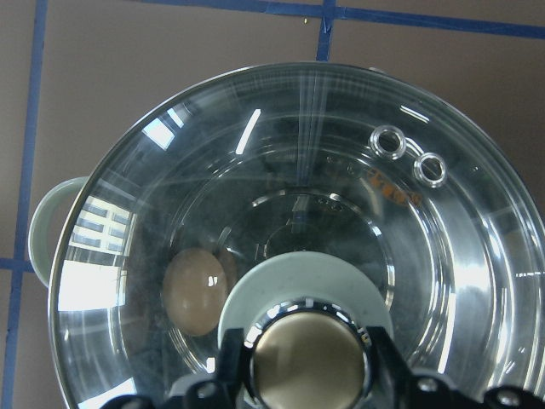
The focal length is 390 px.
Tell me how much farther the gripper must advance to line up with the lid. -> 10.8 cm
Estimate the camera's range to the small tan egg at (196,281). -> 26.0 cm
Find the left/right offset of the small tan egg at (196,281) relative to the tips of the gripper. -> left 6.4 cm
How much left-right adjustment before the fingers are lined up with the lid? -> right 3.1 cm
